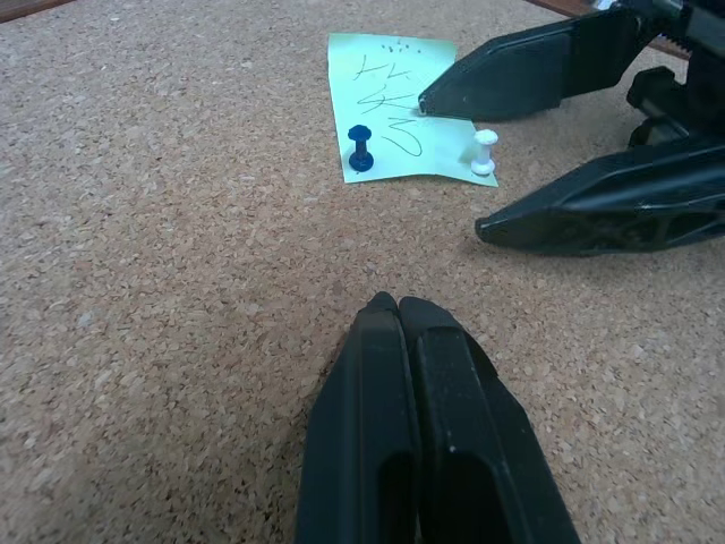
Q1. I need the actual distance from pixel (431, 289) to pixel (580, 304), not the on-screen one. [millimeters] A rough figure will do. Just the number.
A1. 40

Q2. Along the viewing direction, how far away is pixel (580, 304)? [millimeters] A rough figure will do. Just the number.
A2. 117

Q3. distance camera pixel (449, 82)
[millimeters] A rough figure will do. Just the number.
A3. 150

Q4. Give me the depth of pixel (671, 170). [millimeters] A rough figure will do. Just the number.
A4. 101

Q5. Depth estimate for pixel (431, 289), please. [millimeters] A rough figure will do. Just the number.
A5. 113

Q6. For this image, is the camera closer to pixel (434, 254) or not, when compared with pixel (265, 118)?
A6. Yes

